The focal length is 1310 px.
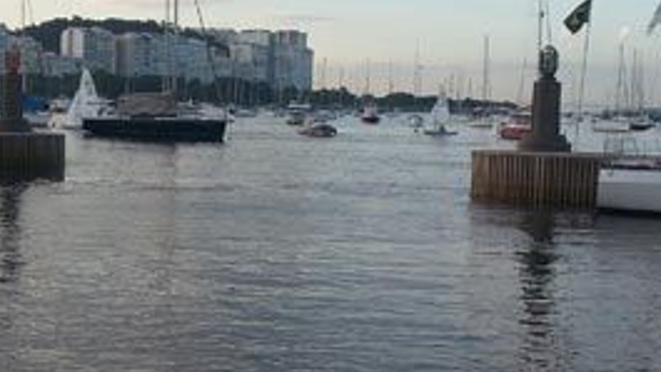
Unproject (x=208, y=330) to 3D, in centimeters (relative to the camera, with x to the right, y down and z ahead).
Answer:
(-233, 276, 2489)

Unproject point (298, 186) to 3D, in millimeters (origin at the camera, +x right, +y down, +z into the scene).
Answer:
(-1806, 0, 72080)

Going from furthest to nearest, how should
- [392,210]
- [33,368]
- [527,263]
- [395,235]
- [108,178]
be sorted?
[108,178] > [392,210] > [395,235] > [527,263] > [33,368]

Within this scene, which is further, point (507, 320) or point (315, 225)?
point (315, 225)

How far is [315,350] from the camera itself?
23465 mm

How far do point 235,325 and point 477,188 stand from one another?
3846 cm

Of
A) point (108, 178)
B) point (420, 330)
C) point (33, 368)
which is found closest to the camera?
point (33, 368)

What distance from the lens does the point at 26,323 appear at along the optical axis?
2483 centimetres

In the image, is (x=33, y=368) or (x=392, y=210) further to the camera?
(x=392, y=210)

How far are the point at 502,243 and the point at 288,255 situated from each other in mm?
9010

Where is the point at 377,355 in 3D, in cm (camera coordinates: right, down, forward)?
(81, 298, 2332)

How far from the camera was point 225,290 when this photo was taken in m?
30.5

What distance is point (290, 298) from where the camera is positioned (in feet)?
97.6

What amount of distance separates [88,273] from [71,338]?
923 cm

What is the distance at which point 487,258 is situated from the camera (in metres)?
39.5

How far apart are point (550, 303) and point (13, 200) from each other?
29891 mm

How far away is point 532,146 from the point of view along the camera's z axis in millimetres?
64592

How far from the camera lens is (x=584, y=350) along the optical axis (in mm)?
25033

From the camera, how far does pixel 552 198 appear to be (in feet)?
198

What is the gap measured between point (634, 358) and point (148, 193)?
4026 centimetres

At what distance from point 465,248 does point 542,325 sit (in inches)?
573

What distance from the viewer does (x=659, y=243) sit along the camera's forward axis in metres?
46.0
